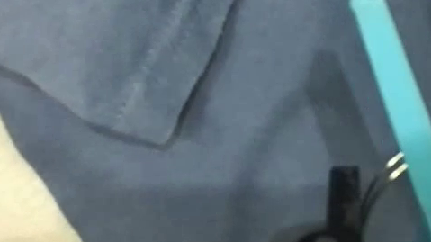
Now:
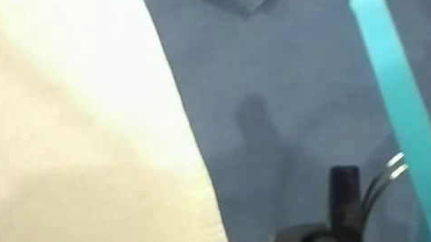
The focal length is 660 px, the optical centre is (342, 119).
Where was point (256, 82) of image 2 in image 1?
[197, 230]
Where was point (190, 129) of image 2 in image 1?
out of view
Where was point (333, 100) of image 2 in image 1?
hidden
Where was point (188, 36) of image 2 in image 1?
[89, 185]
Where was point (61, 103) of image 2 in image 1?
out of view
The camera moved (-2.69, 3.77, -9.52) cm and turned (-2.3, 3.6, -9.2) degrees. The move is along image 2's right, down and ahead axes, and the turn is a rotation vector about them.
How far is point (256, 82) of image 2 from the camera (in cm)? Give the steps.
Same point in image 1: (197, 230)
Lens distortion: small
Corrected for the turn = (197, 230) rotated by (2.3, -3.6, 9.2) degrees = (140, 176)
Disparity in x = 140 - 256 = -116 px
Pixels from centre = 140 - 342 = -202 px
Depth = (focal length * move right - pixels from centre * move ahead) / disparity = (660 * (-2.69) - (-202) * (-9.52)) / (-116) = (-1775.4 - 1923.04) / (-116) = -3698.44 / (-116) = 31.9 cm
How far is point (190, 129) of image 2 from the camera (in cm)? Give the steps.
Same point in image 1: out of view, so can't triangulate
Estimated depth ~ 32.9 cm
